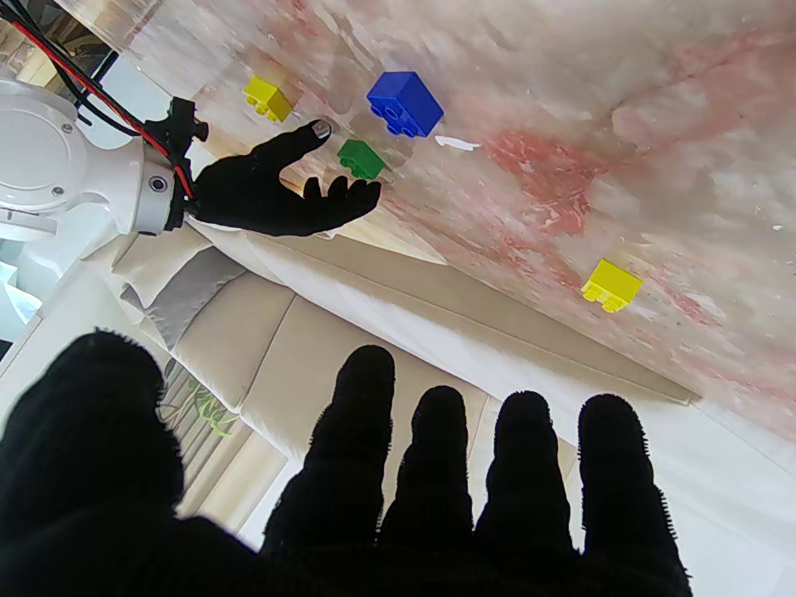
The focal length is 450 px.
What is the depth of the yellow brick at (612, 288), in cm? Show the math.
Actual size ~ 3.3 cm
Endpoints: (590, 276), (632, 300)
Size in the image = sqrt((632 - 590)**2 + (300 - 276)**2) = 48 px
Depth = focal length * actual size / size in the image = 450 * 3.3 / 48 = 30.9 cm
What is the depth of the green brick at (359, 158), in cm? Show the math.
Actual size ~ 4.0 cm
Endpoints: (343, 144), (377, 175)
Size in the image = sqrt((377 - 343)**2 + (175 - 144)**2) = 46 px
Depth = focal length * actual size / size in the image = 450 * 4.0 / 46 = 39.1 cm
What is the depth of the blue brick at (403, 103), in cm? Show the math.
Actual size ~ 4.2 cm
Endpoints: (380, 76), (429, 133)
Size in the image = sqrt((429 - 380)**2 + (133 - 76)**2) = 75 px
Depth = focal length * actual size / size in the image = 450 * 4.2 / 75 = 25.2 cm
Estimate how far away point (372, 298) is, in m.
0.708
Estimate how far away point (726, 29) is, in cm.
13.0
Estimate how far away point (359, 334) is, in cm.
70.0
